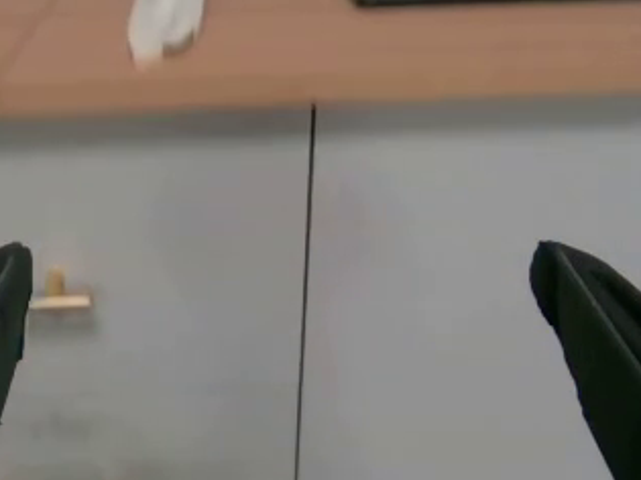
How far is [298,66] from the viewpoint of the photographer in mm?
322

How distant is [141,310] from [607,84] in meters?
0.288

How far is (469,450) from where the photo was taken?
55.2 centimetres

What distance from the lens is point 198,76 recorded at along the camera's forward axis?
31.1 cm

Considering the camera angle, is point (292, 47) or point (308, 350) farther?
point (308, 350)

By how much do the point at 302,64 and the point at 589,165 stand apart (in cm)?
17.5

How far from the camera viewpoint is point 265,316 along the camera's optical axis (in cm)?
42.9

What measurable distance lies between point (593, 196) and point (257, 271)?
198 millimetres

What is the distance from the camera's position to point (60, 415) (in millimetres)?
462

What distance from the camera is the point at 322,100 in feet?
1.084

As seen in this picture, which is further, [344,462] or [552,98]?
[344,462]

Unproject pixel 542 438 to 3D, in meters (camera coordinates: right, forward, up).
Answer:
(0.177, 0.553, -0.161)

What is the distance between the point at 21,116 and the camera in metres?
0.309

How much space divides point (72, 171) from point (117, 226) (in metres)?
0.042

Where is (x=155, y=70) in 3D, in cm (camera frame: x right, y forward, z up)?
(-7.9, 31.0, 8.0)

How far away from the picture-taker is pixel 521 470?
1.908ft

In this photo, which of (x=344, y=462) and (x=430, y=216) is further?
(x=344, y=462)

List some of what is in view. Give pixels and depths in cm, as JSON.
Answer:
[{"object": "knife", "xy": [169, 3], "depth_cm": 33.8}]
